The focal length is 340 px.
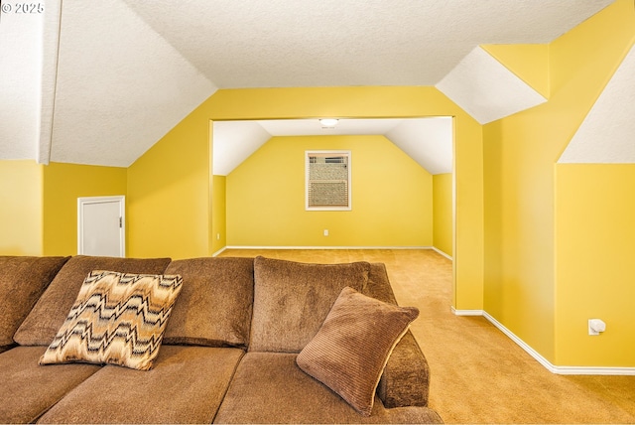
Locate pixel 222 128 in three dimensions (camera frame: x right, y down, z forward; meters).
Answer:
(-1.30, -1.15, 4.70)

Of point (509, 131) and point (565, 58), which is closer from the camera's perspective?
point (565, 58)

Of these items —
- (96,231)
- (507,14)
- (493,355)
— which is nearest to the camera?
(507,14)

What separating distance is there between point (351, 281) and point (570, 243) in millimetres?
1592

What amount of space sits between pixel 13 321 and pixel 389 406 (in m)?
1.80

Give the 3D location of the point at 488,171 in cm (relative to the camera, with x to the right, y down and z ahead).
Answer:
(162, -39, 325)

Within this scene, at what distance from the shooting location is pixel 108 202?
3293 mm

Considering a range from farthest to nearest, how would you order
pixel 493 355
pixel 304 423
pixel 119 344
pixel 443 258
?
1. pixel 443 258
2. pixel 493 355
3. pixel 119 344
4. pixel 304 423

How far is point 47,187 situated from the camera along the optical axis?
2592 millimetres

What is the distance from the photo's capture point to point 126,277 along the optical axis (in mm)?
1627

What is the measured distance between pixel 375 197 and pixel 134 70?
206 inches

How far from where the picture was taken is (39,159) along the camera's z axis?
2506 millimetres

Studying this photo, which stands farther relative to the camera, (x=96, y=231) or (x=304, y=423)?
(x=96, y=231)

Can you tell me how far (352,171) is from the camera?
696 cm

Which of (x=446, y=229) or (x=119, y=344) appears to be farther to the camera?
(x=446, y=229)

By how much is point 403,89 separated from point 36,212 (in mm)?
3291

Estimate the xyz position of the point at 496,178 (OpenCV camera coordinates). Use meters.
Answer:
(1.62, -0.31, 3.10)

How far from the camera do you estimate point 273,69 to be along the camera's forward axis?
289 cm

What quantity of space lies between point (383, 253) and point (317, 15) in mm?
5057

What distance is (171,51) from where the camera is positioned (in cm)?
250

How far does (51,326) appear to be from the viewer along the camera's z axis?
1627 millimetres

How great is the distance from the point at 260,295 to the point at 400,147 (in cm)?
560

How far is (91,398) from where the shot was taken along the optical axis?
1.21 m
